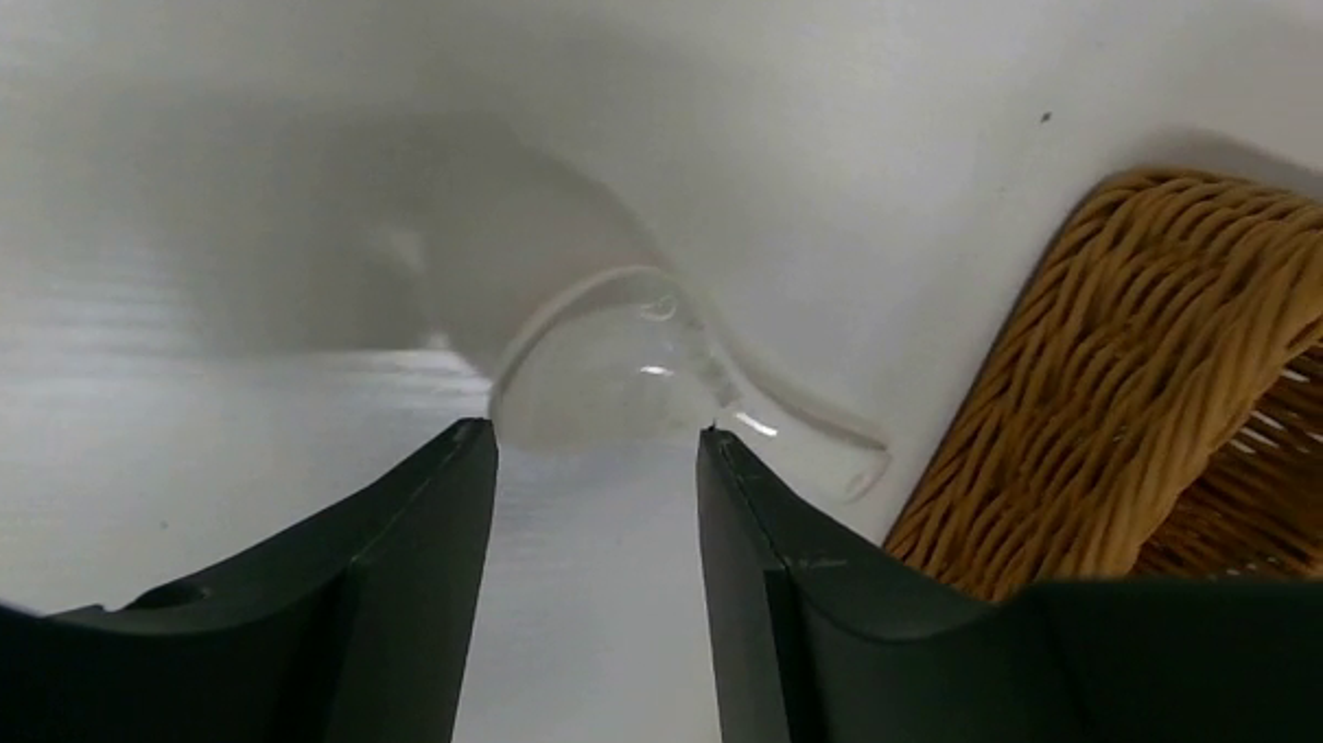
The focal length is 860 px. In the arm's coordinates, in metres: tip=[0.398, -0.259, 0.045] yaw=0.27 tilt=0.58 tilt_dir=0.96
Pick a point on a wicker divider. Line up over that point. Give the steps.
Wicker divider: at (1136, 431)
Going straight down, the gripper lands at: (536, 375)
Offset right in the picture ≈ 0.122 m
Offset up in the picture ≈ -0.021 m
Picture right, in the arm's axes = (cos(yaw), sin(yaw)) = (cos(0.27), sin(0.27)) = (0.964, 0.267)
Picture up, in the arm's axes = (-sin(yaw), cos(yaw)) = (-0.267, 0.964)
Move = offset right × picture right + offset up × picture up = 0.122 × (0.964, 0.267) + (-0.021) × (-0.267, 0.964) = (0.123, 0.012) m
New position = tip + move = (0.398, -0.259) + (0.123, 0.012) = (0.521, -0.247) m
Distance to move = √(0.123² + 0.012²) = 0.124 m
Lined up to begin with (within 0.02 m)? 0.124 ≥ 0.02, so no
